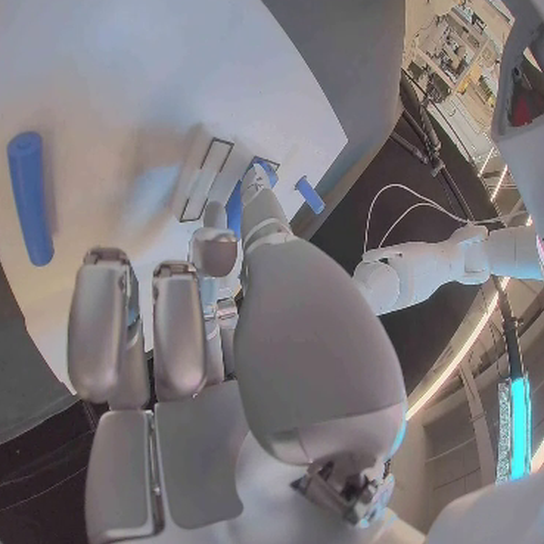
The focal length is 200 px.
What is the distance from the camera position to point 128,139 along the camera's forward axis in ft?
0.229

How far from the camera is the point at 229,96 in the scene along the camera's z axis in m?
0.095

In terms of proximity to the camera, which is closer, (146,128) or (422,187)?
(146,128)

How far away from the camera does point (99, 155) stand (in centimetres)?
6.3

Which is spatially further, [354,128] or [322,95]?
[354,128]

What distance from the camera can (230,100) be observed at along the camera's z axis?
0.322ft

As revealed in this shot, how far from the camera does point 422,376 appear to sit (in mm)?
894

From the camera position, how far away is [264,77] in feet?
0.333

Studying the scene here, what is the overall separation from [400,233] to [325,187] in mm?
444

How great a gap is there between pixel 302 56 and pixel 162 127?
0.105 metres

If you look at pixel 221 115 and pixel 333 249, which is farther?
pixel 333 249

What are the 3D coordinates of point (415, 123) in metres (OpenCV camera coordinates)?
(0.532, -0.424, 0.546)

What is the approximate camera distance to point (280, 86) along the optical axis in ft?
0.381

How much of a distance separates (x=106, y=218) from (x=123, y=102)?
0.055 meters

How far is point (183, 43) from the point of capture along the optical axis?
0.189 feet

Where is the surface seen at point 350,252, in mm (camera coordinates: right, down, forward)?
(296, -56, 724)

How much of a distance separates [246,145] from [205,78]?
6.0cm

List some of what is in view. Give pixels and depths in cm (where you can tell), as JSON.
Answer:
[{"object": "board", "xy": [115, 71], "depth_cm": 4.6}, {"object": "blue cylinder", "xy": [28, 195]}]
